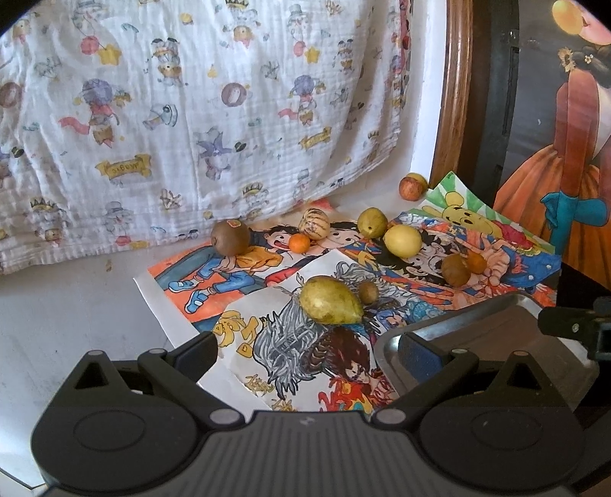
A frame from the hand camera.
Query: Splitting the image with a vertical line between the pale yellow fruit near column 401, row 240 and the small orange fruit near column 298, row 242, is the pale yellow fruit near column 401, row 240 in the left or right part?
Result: right
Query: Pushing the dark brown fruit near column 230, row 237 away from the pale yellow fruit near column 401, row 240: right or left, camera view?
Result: left
